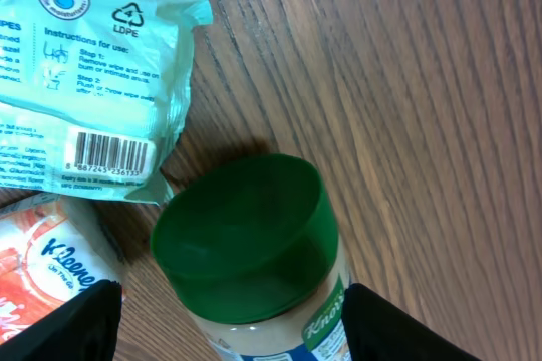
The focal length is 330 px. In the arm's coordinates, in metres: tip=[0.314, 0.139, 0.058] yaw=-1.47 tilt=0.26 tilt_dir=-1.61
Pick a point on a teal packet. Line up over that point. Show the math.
Teal packet: at (52, 76)
Where the gripper would land: (229, 287)
Error right in the image ≈ -0.046 m
Error up in the image ≈ 0.057 m
Image right, in the arm's axes = (cos(yaw), sin(yaw)) = (cos(-1.47), sin(-1.47)) = (0.101, -0.995)
Image up, in the arm's axes = (-sin(yaw), cos(yaw)) = (0.995, 0.101)
Move = error right × image right + error up × image up = -0.046 × (0.101, -0.995) + 0.057 × (0.995, 0.101) = (0.052, 0.052) m
Goal = tip + move = (0.314, 0.139) + (0.052, 0.052) = (0.366, 0.191) m
Distance to move = √(0.052² + 0.052²) = 0.074 m
Lined up before moving (within 0.02 m)? 0.074 ≥ 0.02, so no
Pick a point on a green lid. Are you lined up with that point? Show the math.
Green lid: at (244, 240)
Where the gripper would land: (229, 287)
Error right in the image ≈ 0.007 m
Error up in the image ≈ 0.008 m
Image right, in the arm's axes = (cos(yaw), sin(yaw)) = (cos(-1.47), sin(-1.47)) = (0.101, -0.995)
Image up, in the arm's axes = (-sin(yaw), cos(yaw)) = (0.995, 0.101)
Move = error right × image right + error up × image up = 0.007 × (0.101, -0.995) + 0.008 × (0.995, 0.101) = (0.009, -0.006) m
Goal = tip + move = (0.314, 0.139) + (0.009, -0.006) = (0.323, 0.133) m
Distance to move = √(0.009² + (-0.006)²) = 0.011 m
Lined up (within 0.02 m)? 0.011 < 0.02, so yes
